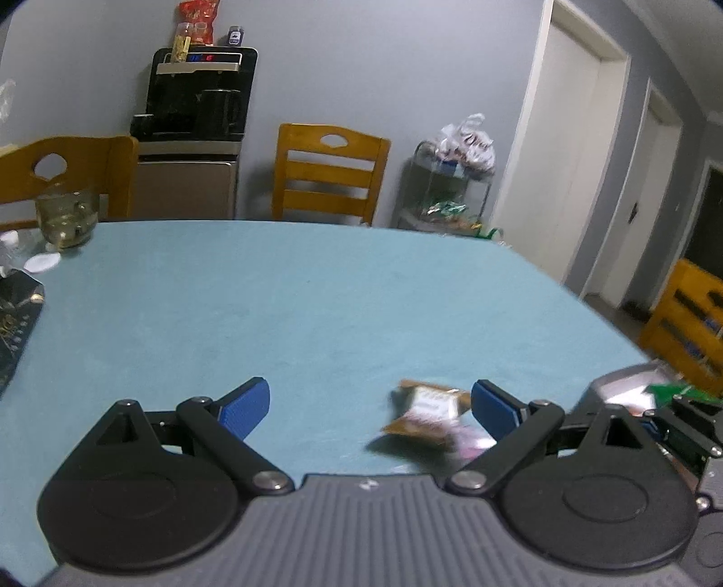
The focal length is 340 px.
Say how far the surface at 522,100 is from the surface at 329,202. Close to 3.8 feet.
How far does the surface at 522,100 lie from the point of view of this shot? Somewhere near 4.5 feet.
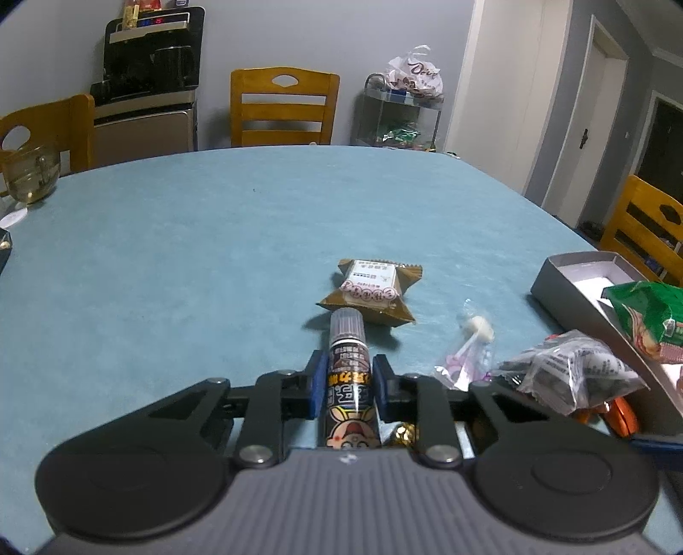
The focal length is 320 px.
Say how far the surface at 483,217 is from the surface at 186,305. Close to 1.2 feet.
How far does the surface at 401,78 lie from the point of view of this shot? Somewhere near 3.6 feet.
